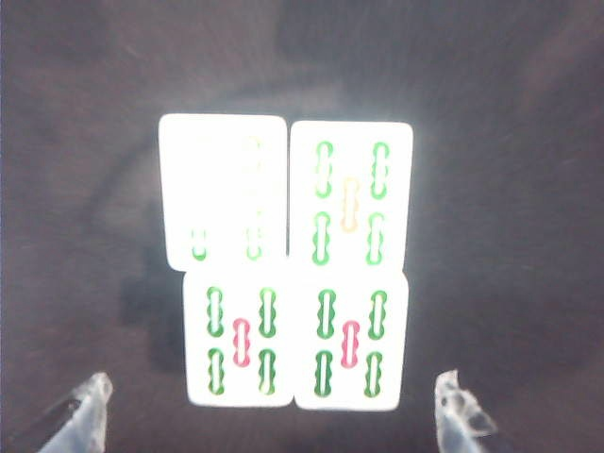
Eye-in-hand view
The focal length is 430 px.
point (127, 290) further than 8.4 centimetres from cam Yes
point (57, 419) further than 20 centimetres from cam No
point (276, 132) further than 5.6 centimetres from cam Yes
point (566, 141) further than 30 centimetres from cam No
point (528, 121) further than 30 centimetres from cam No
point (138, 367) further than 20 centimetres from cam No
